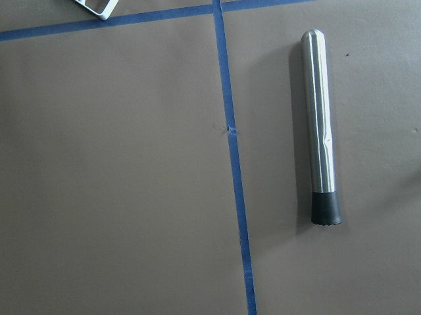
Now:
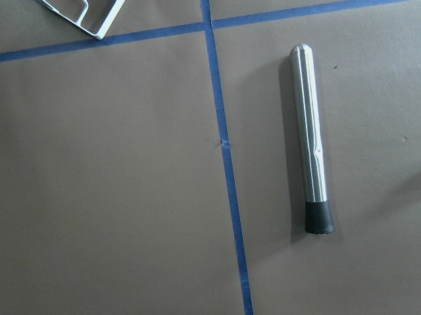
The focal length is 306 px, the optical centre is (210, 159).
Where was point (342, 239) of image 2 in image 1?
[348, 231]
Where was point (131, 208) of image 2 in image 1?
[133, 195]
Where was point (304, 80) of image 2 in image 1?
[315, 67]
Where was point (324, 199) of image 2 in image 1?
[332, 190]
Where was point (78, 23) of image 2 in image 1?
[82, 2]
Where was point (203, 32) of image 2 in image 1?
[212, 15]
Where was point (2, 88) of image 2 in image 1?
[3, 68]
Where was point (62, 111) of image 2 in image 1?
[64, 94]
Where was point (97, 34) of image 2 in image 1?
[101, 14]
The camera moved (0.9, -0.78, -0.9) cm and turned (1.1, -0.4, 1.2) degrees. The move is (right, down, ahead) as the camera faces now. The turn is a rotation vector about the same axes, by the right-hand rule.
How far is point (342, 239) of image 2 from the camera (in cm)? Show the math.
In image 1: (348, 231)
Lens distortion: small
Corrected for the turn = (348, 231) rotated by (-1.1, 0.4, -1.2) degrees = (353, 235)
Disparity in x = 353 - 342 = 11 px
Pixels from centre = 353 - 210 = 143 px
Depth = (focal length · move right - pixels from centre · move ahead) / disparity = (306 · 0.9 - 143 · (-0.9)) / 11 = (275.4 - (-128.7)) / 11 = 404.1 / 11 = 36.7 cm
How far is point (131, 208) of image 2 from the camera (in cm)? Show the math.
In image 1: (133, 195)
Lens distortion: small
Corrected for the turn = (133, 195) rotated by (-1.1, 0.4, -1.2) degrees = (136, 202)
Disparity in y = 202 - 208 = -6 px, too small to triangulate
Depth ≈ 35.9 cm
